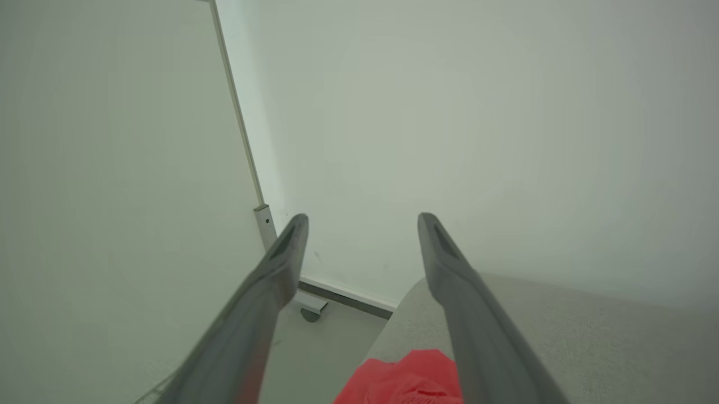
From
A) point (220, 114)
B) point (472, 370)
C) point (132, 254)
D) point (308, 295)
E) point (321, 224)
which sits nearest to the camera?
point (472, 370)

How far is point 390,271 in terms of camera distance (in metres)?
0.725

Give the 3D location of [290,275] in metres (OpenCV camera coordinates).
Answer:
(-0.021, 0.019, 0.083)

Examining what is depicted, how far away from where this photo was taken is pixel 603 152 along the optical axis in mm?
428

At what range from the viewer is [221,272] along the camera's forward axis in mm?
718

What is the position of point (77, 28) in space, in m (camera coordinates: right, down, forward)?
(-0.463, -0.308, 0.409)

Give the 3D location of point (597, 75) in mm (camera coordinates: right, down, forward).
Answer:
(372, -219, 402)

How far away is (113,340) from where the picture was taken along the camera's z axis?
506 millimetres

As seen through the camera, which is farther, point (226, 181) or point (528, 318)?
point (226, 181)

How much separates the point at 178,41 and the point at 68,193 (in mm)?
381

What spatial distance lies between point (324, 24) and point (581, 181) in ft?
2.016

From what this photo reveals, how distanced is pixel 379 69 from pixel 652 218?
1.848ft

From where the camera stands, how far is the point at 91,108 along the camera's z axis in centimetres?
44.5

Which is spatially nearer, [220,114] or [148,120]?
[148,120]

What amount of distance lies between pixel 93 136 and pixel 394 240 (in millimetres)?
638

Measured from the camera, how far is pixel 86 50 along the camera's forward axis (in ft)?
1.394

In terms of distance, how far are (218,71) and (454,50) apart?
0.554 metres

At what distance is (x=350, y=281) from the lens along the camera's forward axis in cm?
81.2

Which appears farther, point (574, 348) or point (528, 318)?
point (528, 318)

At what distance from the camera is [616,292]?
18.74 inches

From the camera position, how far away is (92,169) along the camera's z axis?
0.455 metres

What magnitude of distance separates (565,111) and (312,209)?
0.622m

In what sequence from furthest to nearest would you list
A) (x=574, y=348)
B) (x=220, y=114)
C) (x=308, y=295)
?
1. (x=308, y=295)
2. (x=220, y=114)
3. (x=574, y=348)
